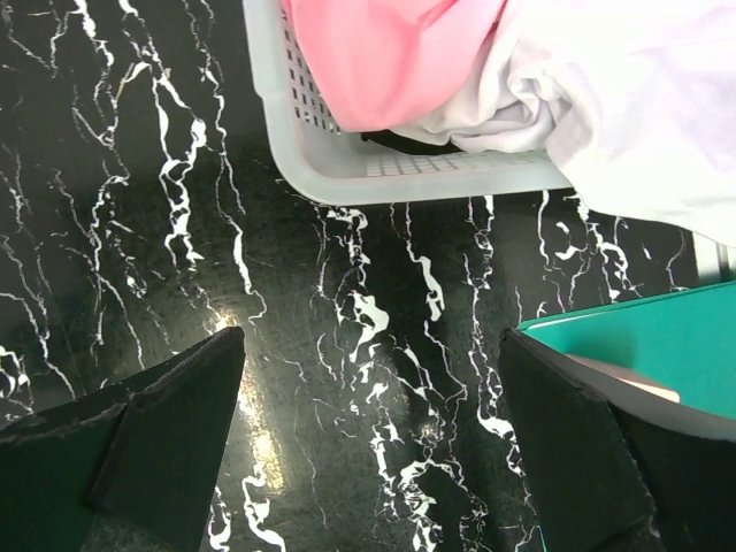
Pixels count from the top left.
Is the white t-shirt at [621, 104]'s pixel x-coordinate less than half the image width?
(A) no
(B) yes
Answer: A
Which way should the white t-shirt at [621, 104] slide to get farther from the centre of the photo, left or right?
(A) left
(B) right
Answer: B
